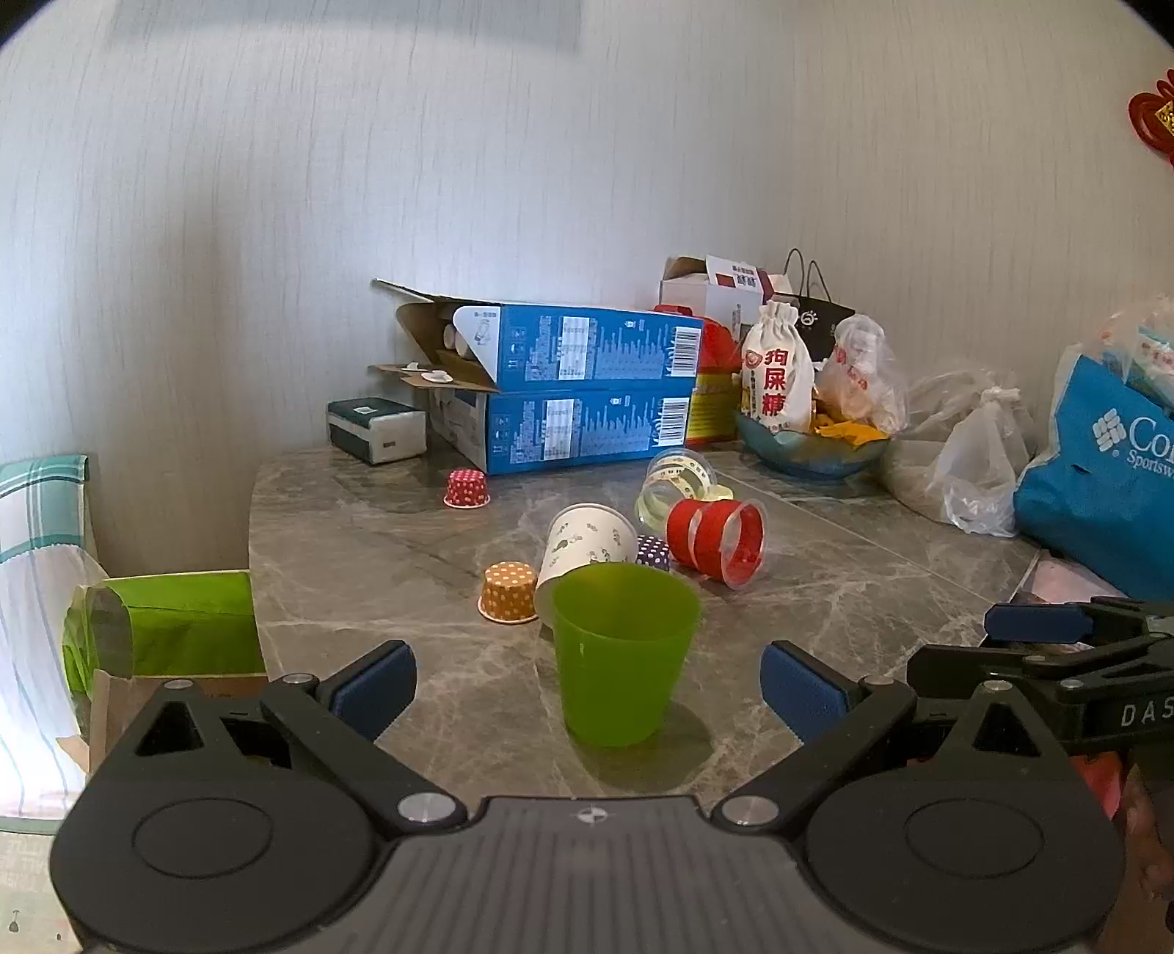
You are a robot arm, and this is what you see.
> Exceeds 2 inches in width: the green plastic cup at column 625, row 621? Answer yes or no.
Yes
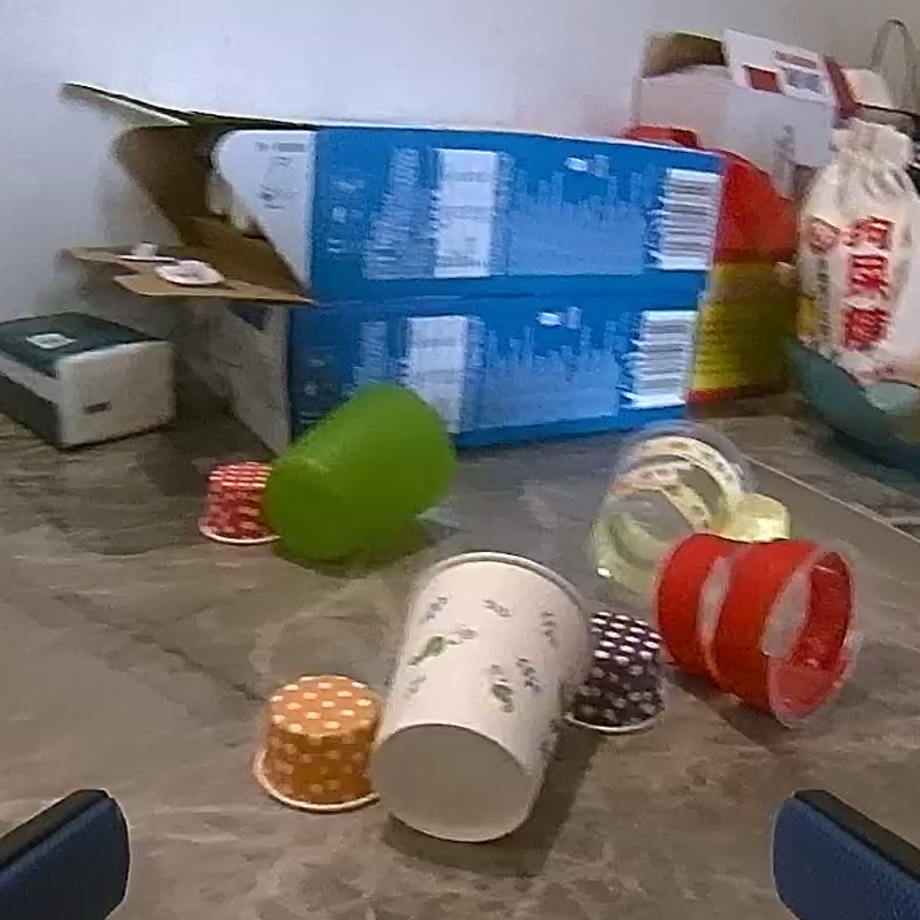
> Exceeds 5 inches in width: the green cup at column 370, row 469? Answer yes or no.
No
